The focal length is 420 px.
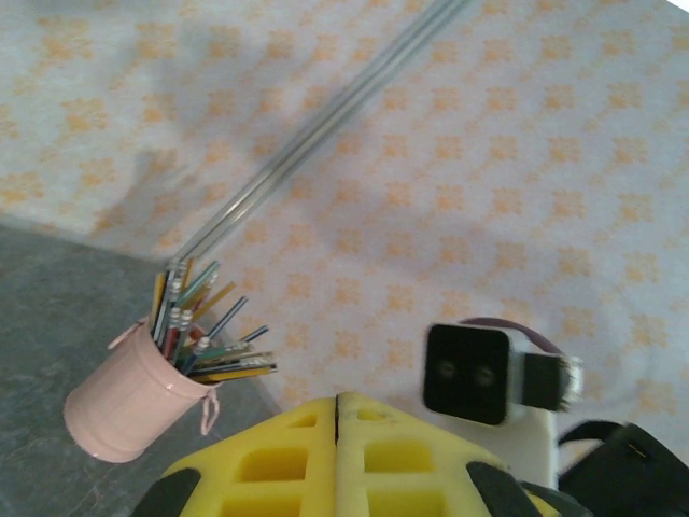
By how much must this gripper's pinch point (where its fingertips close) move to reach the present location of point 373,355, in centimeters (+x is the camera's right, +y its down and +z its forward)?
(5.7, 13.2, 63.7)

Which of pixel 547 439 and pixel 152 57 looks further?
pixel 152 57

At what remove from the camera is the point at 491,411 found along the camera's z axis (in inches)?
6.98

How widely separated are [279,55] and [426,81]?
29.8cm

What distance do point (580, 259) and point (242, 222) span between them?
60.8cm

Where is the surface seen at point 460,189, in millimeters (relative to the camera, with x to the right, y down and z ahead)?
(212, -123, 741)

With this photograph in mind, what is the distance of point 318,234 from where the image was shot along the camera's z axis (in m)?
0.80

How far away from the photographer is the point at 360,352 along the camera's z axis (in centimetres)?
73.8

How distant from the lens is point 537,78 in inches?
29.02

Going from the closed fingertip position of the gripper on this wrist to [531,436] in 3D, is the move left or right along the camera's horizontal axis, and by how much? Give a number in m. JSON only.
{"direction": "right", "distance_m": 0.080}

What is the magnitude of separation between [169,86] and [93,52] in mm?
105

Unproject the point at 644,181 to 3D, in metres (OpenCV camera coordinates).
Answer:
(0.482, -0.123, 0.662)

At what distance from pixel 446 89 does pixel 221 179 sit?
44.5 cm

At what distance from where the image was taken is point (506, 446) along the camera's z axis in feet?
0.60

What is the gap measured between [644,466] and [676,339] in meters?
0.55

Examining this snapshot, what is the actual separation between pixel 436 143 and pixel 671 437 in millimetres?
577

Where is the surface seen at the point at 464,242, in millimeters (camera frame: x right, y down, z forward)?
(214, -28, 724)

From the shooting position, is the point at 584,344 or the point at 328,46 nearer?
the point at 584,344

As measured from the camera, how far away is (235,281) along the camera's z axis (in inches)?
32.71

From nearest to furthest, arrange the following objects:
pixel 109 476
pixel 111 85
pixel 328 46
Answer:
pixel 109 476 < pixel 111 85 < pixel 328 46

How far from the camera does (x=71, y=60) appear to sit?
1.496 ft

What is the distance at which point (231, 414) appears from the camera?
1.974 ft

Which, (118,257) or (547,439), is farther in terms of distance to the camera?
(118,257)

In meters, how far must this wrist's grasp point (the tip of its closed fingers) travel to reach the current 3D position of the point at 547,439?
0.13

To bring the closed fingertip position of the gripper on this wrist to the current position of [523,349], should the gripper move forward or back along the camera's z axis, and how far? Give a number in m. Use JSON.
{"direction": "forward", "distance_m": 0.087}

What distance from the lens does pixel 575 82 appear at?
71.8 cm

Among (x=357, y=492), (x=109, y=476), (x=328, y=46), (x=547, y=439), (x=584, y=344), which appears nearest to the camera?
(x=357, y=492)
